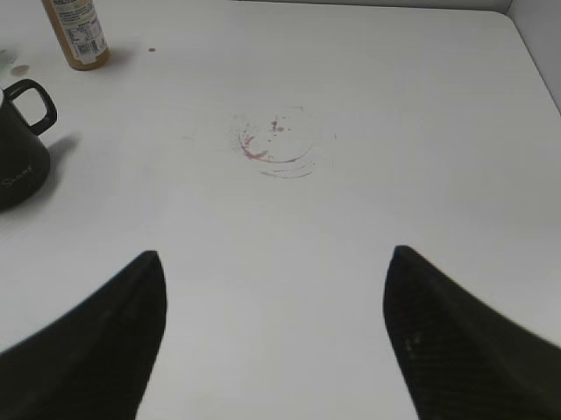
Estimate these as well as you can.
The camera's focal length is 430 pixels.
Question: Please tell me the depth of point (389,137) as seen from the camera. Report lengths in inches. No need to be exact.
Answer: 18 inches

Question: Not the pixel distance, the real one: how far is point (326,140) from point (394,154) (inches)? No need to be exact.
Answer: 3 inches

Question: Tell me: point (83,348) or point (450,269), which is nearer the camera?
Answer: point (83,348)

Question: Is the gap between the camera and point (381,255) smaller than 11 inches? (yes/no)
Answer: no

Question: Estimate depth: point (531,208). Report lengths in inches. No need to be exact.
Answer: 16 inches

